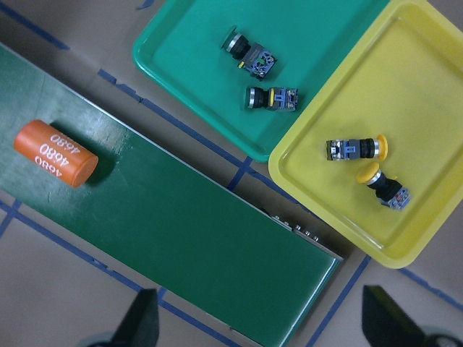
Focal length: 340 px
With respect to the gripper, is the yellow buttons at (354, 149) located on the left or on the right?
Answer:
Right.
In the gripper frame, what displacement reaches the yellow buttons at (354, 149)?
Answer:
Right: 0.156 m; up: 0.057 m; forward: 0.315 m.
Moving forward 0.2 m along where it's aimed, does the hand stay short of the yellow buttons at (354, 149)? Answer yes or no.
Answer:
Yes.
